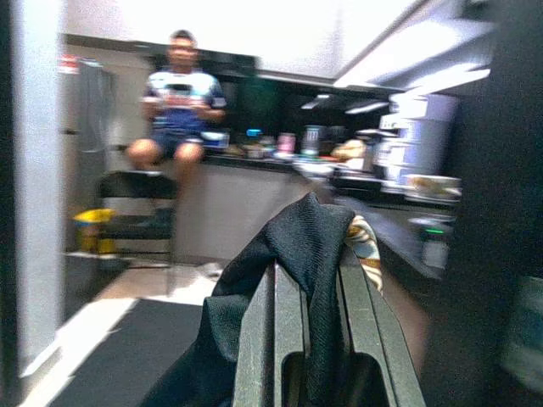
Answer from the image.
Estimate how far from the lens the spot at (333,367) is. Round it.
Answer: 3 inches
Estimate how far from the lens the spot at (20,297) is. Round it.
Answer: 40 inches
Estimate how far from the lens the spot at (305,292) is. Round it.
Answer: 3 inches
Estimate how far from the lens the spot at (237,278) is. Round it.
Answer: 4 inches
